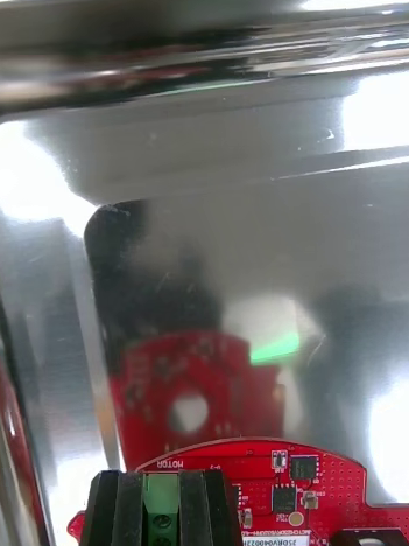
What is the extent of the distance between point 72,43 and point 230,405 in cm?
11.8

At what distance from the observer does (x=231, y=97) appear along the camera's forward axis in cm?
13.9

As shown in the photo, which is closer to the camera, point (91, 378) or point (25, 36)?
point (25, 36)

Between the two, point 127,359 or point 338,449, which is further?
point 338,449

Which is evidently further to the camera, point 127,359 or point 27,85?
point 127,359

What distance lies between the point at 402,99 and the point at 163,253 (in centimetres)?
9.0

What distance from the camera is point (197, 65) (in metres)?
0.132

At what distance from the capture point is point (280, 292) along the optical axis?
0.152 m

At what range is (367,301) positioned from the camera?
15.8 centimetres

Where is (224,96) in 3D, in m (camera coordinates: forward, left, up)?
(0.138, -0.006, 0.053)

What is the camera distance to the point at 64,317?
0.457 feet

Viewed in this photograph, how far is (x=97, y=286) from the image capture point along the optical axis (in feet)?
0.458

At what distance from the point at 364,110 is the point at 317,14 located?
35mm

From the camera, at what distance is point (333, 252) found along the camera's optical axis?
15.3 cm

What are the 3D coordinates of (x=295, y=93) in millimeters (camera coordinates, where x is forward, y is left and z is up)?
(142, -28, 55)

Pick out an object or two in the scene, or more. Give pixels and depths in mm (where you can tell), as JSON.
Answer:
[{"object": "board", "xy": [288, 503]}, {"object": "tray floor", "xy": [248, 198], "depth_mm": 144}]

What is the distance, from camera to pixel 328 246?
152mm
